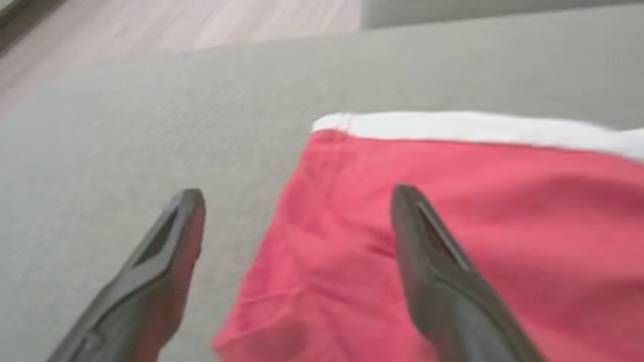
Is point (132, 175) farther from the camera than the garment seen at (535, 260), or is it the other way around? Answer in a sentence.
Between point (132, 175) and the garment seen at (535, 260), the greater distance from the camera belongs to point (132, 175).
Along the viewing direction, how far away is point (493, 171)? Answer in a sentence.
The range from the camera to point (493, 171) is 17.1 cm.
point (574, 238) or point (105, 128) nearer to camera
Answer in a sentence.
Point (574, 238) and point (105, 128) differ in depth, and the closer of them is point (574, 238).
